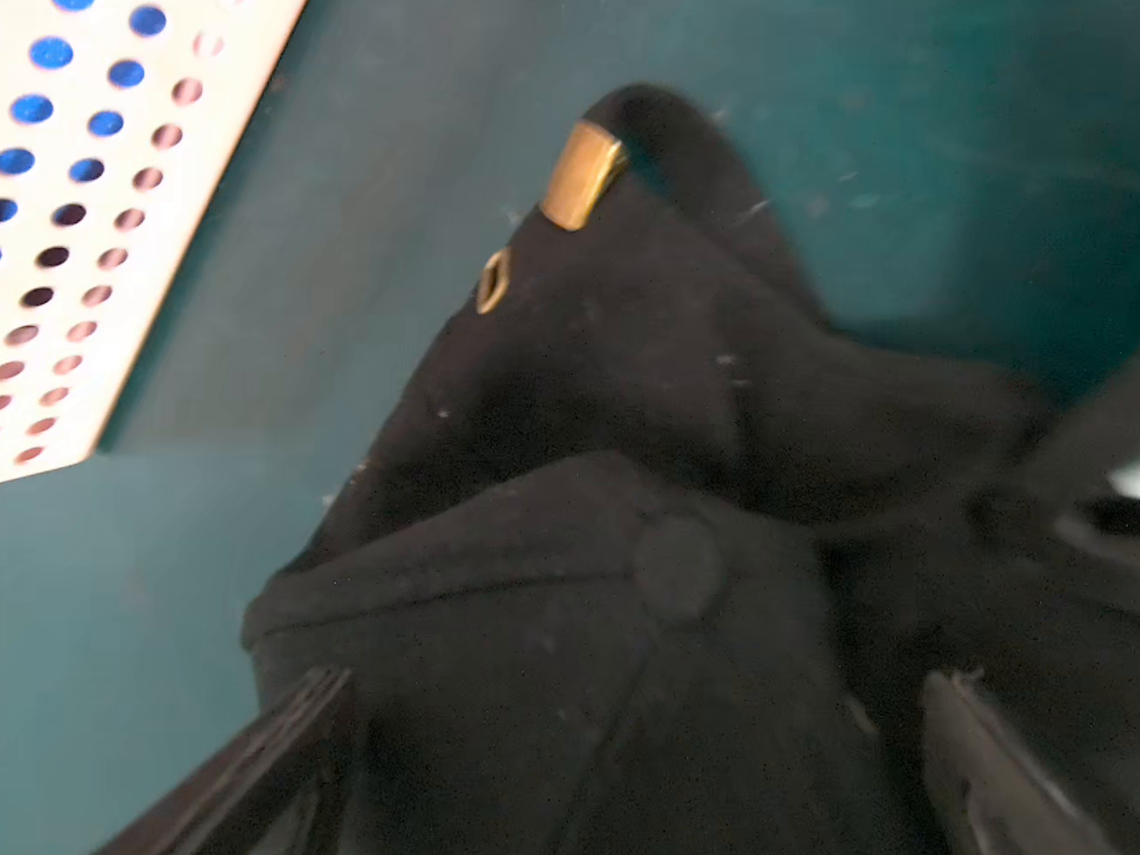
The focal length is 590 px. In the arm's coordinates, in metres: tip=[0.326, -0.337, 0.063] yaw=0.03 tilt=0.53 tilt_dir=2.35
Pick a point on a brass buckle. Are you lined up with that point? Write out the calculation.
Brass buckle: pixel (581, 176)
Where the gripper would land: (718, 573)
Gap right in the picture ≈ -0.030 m
Gap up in the picture ≈ 0.089 m
Picture right, in the arm's axes = (cos(yaw), sin(yaw)) = (cos(0.03), sin(0.03)) = (1.000, 0.030)
Picture up, in the arm's axes = (-sin(yaw), cos(yaw)) = (-0.030, 1.000)
Move = gap right × picture right + gap up × picture up = -0.030 × (1.000, 0.030) + 0.089 × (-0.030, 1.000) = (-0.033, 0.088) m
Goal = tip + move = (0.326, -0.337) + (-0.033, 0.088) = (0.293, -0.249) m
Distance to move = √((-0.033)² + 0.088²) = 0.094 m
Lined up (within 0.02 m)? 0.094 ≥ 0.02, so no
